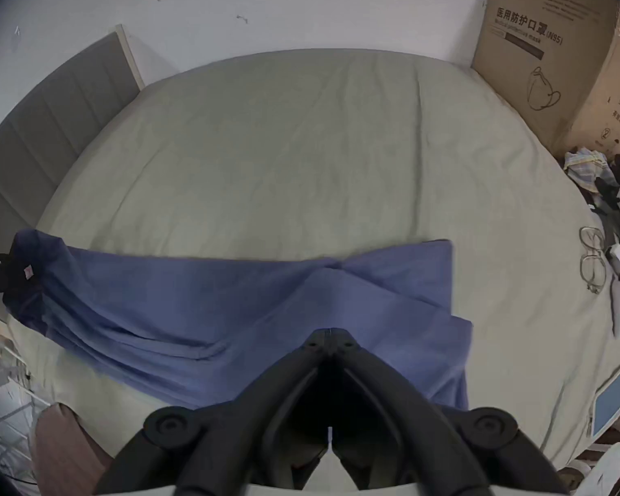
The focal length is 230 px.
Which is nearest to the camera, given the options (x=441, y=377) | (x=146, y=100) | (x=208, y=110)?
(x=441, y=377)

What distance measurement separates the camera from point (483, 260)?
222 mm

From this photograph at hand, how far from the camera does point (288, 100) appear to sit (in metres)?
0.422

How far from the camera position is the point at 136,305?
234mm

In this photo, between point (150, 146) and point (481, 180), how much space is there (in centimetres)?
65.1

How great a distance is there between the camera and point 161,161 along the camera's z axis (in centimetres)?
37.0

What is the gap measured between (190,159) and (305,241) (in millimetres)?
271

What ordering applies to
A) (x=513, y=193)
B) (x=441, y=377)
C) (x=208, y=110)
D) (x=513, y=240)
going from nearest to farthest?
1. (x=441, y=377)
2. (x=513, y=240)
3. (x=513, y=193)
4. (x=208, y=110)

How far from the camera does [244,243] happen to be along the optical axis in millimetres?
263

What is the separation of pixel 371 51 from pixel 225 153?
71.2cm

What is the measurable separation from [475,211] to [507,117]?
16.67 inches

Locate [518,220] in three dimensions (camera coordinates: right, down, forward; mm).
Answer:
(301, -36, 240)

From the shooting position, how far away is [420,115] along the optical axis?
36.7 centimetres

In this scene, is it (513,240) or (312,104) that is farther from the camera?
(312,104)

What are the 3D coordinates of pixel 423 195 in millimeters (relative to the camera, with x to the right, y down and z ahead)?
(148, -68, 272)

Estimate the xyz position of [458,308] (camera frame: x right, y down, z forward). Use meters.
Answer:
(0.152, 0.065, 0.201)

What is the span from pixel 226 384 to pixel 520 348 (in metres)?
0.307

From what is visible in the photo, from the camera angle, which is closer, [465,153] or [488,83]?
[465,153]

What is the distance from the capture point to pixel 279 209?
0.281m

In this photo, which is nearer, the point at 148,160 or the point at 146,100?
the point at 148,160

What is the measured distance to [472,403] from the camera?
0.153 metres

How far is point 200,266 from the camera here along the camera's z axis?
0.827 feet

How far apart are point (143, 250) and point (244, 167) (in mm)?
192
